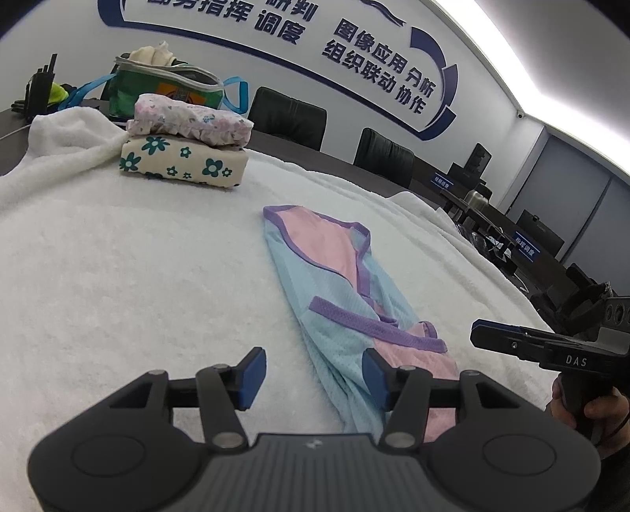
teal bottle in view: Nope
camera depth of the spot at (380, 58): 2219 millimetres
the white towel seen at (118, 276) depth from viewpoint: 187 millimetres
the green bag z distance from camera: 469 millimetres
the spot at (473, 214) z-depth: 828 millimetres
